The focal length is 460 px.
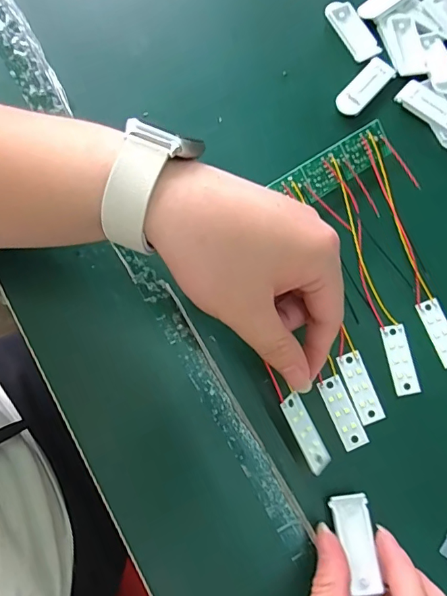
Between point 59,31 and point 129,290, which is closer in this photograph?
point 129,290

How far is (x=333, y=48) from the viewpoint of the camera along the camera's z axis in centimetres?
36.6

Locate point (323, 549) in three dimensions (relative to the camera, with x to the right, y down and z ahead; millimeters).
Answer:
(56, 141, 258)

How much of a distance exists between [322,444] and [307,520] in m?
0.05

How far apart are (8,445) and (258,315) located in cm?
23.8

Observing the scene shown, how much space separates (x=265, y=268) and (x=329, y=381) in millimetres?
124

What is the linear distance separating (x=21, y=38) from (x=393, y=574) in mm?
434

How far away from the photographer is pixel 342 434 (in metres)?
0.29

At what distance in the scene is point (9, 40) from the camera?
35.4cm

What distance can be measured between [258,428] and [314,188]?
168 millimetres

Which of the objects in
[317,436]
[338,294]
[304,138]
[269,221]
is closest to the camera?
[269,221]

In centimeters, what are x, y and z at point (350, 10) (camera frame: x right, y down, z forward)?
(10.2, -23.1, 37.1)

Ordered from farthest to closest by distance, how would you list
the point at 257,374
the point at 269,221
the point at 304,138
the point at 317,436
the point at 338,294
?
the point at 304,138, the point at 257,374, the point at 317,436, the point at 338,294, the point at 269,221

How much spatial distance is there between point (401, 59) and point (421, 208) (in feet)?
0.41

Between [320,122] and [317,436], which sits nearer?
[317,436]

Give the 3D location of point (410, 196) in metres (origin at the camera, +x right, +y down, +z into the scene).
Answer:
(0.135, -0.073, 0.332)

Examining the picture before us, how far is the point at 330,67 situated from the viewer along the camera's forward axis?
359 mm

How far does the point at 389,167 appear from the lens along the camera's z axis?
337mm

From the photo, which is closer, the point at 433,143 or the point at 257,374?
the point at 257,374

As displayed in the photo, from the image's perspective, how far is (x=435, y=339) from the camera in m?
0.31

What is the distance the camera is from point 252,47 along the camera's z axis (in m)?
0.36

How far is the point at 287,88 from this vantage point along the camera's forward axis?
1.164 feet

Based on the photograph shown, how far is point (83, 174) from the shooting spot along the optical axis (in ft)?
0.67
